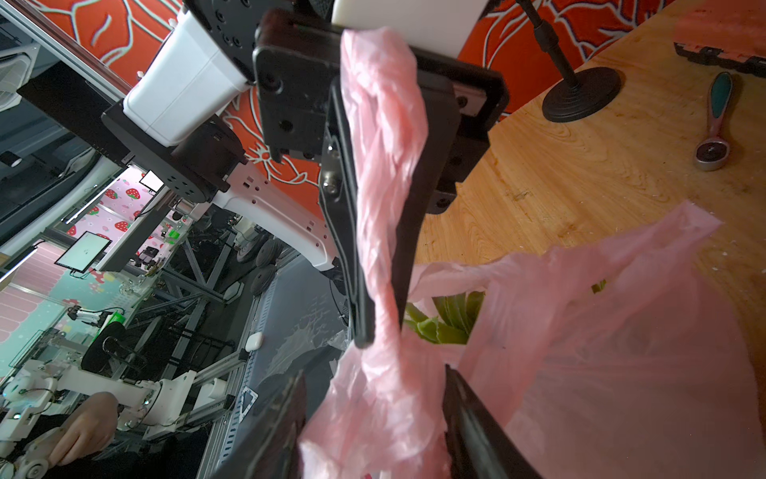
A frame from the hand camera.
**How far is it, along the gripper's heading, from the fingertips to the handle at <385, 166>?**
0.9 cm forward.

